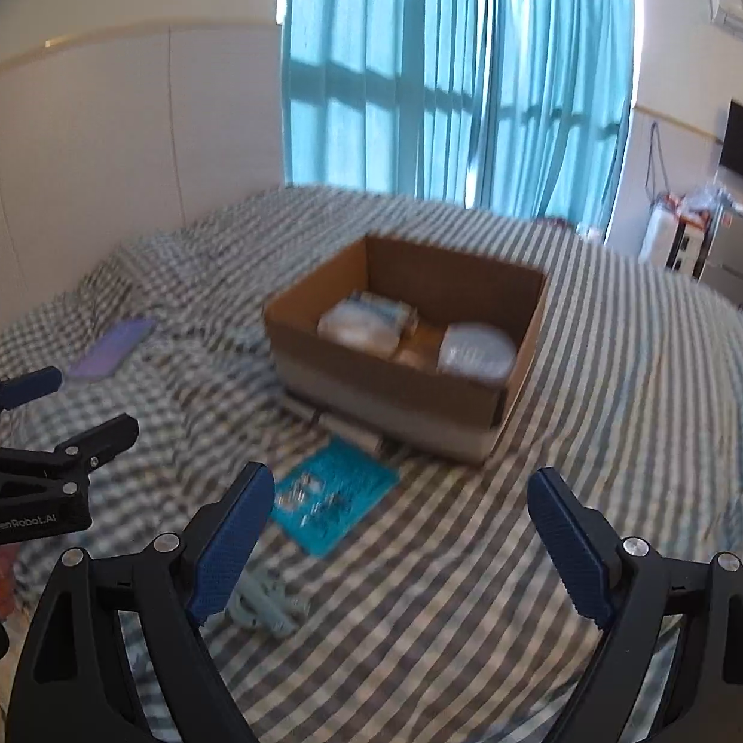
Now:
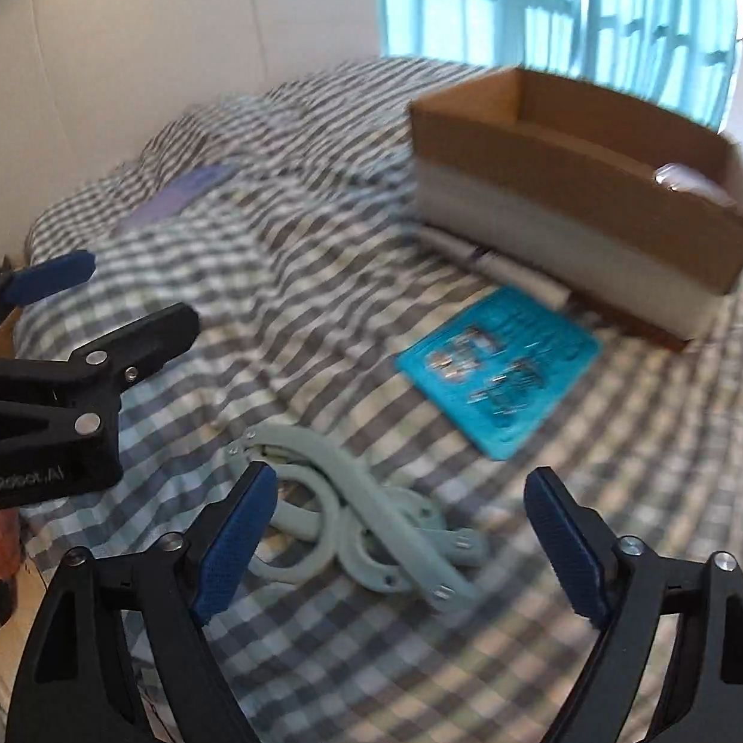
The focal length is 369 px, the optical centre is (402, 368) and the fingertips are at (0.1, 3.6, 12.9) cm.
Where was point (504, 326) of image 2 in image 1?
[327, 471]
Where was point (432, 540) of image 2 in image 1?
[276, 601]
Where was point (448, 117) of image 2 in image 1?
[284, 328]
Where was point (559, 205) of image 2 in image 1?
[360, 386]
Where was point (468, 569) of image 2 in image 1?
[298, 618]
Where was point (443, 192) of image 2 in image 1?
[293, 372]
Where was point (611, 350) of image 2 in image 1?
[412, 477]
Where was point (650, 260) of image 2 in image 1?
[429, 416]
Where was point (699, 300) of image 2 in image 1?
[478, 437]
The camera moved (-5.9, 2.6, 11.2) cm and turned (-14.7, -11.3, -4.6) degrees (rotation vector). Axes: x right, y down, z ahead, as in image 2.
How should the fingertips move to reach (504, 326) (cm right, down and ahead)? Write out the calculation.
Same point in image 1: (327, 471)
Lens distortion: too large to triangulate
Depth by eye ≈ 18.7 cm
Right of the camera = (x - centre x) × depth / focal length = (504 - 402) × 18.7 / 369 = 5.2 cm
Down from the camera = (y - centre y) × depth / focal length = (326 - 368) × 18.7 / 369 = -2.1 cm
Offset = (right, down, depth) - fingertips = (5.2, -2.1, 18.7) - (0.1, 3.6, 12.9) = (5.1, -5.7, 5.8) cm
If I closed now, would that point be between the fingertips? no
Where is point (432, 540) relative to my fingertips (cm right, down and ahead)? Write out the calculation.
Same point in image 1: (276, 601)
Lens distortion: too large to triangulate
Depth by eye ≈ 12.3 cm
Right of the camera ≈ 1.1 cm
Down from the camera ≈ 6.2 cm
Offset = (right, down, depth) - fingertips = (1.1, 6.2, 12.3) - (0.1, 3.6, 12.9) = (1.0, 2.6, -0.6) cm
If I closed now, would that point be between the fingertips? no
